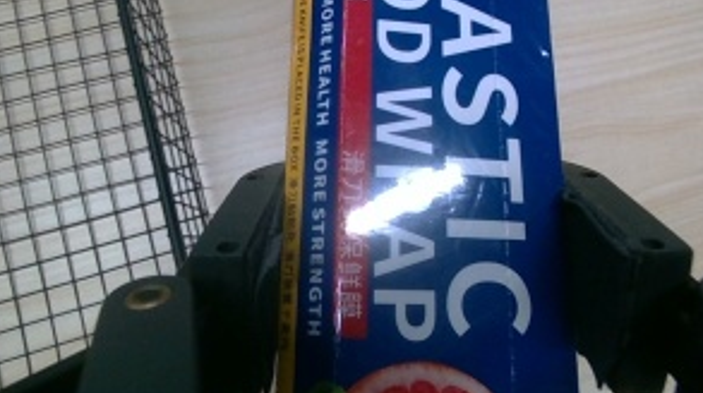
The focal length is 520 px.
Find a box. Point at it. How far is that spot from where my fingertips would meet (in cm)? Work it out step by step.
Where the fingertips would meet: at (411, 202), depth ≈ 11.4 cm
Box: at (428, 355), depth ≈ 7.6 cm
Forward = object depth - fingertip depth = 7.6 - 11.4 = -3.8 cm
Right of the fingertips ≈ -0.1 cm
Down from the fingertips ≈ 2.0 cm
Total distance = sqrt(forward^2 + right^2 + down^2) = sqrt((-3.8)^2 + (-0.1)^2 + 2.0^2) = 4.3 cm
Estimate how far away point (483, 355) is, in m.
0.078
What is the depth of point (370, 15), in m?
0.091
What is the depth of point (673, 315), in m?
0.071
